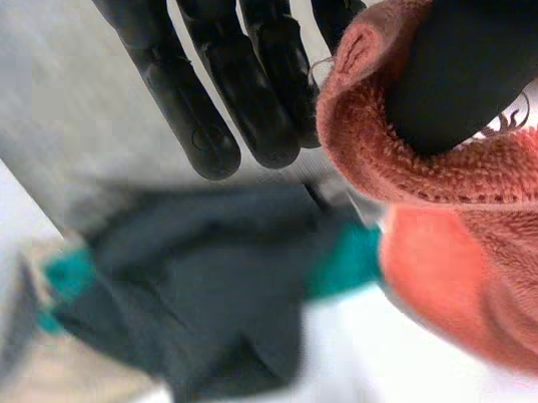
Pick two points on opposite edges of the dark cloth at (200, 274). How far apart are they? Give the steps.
Physical size ≈ 15.6 cm
Edge pixels: (162, 378), (233, 189)
Size in pixels = sqrt((233 - 162)^2 + (378 - 189)^2) = 202 px
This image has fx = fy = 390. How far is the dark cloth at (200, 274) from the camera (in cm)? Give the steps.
Depth = focal length * physical size / size in pixels = 390 * 15.6 / 202 = 30.1 cm
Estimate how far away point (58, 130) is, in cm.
60.5
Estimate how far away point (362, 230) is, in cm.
38.4
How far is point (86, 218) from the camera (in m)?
0.366
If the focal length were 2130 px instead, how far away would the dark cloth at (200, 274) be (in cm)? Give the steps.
Depth = focal length * physical size / size in pixels = 2130 * 15.6 / 202 = 164.5 cm
